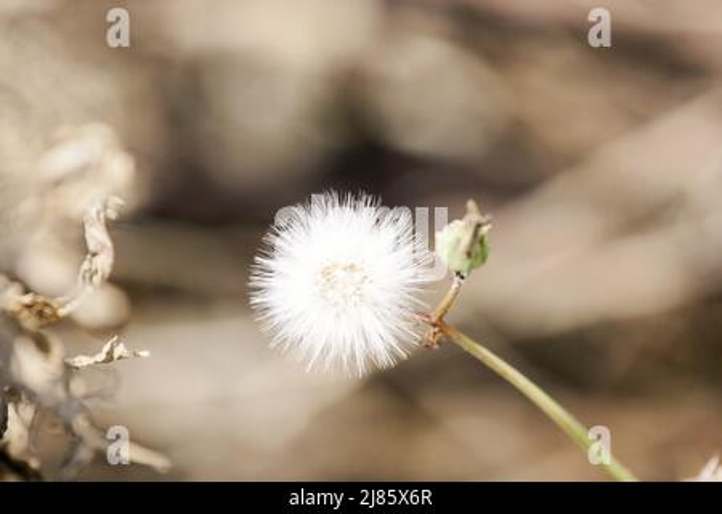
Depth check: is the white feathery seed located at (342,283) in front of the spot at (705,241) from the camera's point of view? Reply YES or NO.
YES.
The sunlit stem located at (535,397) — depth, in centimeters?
About 20.9 centimeters from the camera.
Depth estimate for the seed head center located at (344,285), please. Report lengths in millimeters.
211 millimeters from the camera.
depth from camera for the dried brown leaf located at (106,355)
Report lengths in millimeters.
Around 222 millimeters.
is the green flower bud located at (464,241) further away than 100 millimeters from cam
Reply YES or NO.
YES.
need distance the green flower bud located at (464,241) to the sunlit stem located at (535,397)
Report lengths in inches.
Estimated: 1.1 inches.
